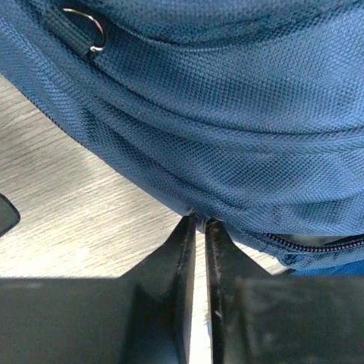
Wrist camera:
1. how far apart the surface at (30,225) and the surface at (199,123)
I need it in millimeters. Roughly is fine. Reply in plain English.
distance from the surface at (30,225) to the surface at (199,123) is roughly 160 mm
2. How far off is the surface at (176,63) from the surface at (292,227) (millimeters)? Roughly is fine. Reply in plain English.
The surface at (292,227) and the surface at (176,63) sit about 67 mm from each other.
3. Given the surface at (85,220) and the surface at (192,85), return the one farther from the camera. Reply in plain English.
Comparing the surface at (192,85) and the surface at (85,220), the more distant object is the surface at (85,220).
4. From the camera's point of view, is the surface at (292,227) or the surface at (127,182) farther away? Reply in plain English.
Between the surface at (127,182) and the surface at (292,227), the object deeper in the scene is the surface at (127,182).
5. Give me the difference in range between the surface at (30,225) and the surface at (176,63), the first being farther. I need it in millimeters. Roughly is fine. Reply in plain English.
The distance from the camera to the surface at (30,225) exceeds that to the surface at (176,63) by 126 mm.
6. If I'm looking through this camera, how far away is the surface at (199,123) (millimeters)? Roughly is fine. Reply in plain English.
The camera sees the surface at (199,123) at a depth of 91 mm.
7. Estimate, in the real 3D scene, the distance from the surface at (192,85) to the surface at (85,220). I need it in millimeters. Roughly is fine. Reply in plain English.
In the real scene, the surface at (192,85) and the surface at (85,220) are separated by 147 mm, point to point.
